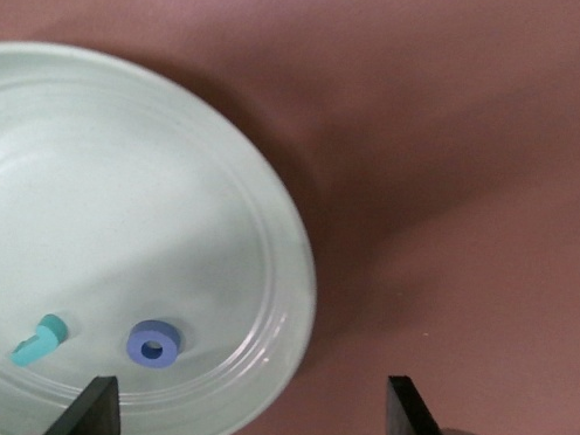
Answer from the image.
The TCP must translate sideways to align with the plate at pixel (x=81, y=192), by 7 cm to the left.
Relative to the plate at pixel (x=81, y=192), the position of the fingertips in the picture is lower.
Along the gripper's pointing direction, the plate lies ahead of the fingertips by 3 cm.
